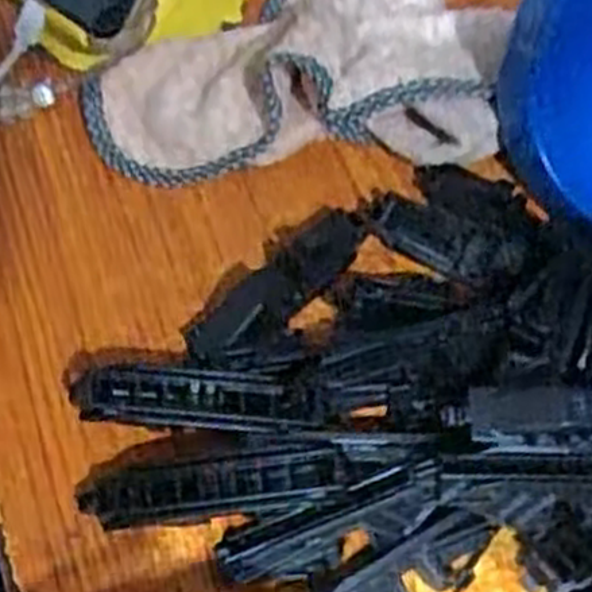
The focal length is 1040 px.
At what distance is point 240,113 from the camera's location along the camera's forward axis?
0.39 meters

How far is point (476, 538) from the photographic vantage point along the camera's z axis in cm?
30.8

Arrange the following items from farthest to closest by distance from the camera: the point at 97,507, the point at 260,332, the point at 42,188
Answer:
the point at 42,188 > the point at 260,332 > the point at 97,507

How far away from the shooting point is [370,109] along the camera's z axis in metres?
0.38

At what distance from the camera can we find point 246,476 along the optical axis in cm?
30.7

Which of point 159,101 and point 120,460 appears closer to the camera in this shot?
point 120,460

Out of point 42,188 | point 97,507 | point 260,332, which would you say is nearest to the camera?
point 97,507

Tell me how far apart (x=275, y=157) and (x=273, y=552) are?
0.15 meters

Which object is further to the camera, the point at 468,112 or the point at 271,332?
the point at 468,112

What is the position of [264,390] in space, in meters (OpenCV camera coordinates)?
(-0.010, 0.030, 0.327)

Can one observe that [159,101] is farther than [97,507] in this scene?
Yes

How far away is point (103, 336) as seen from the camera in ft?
1.15

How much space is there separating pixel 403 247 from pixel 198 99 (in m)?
0.09

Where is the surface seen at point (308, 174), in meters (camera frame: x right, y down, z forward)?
(0.004, -0.045, 0.393)

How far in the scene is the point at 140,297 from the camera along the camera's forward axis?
1.175ft

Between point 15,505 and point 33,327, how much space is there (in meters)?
0.07

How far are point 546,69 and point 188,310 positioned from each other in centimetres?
14.7

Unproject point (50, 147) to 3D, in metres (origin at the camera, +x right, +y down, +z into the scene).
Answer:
(-0.092, -0.055, 0.386)

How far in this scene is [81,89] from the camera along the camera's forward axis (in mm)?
393

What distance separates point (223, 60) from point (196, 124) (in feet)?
0.10

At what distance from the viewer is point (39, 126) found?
0.39m

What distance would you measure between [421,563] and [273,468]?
5.1cm

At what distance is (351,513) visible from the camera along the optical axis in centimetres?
30.1
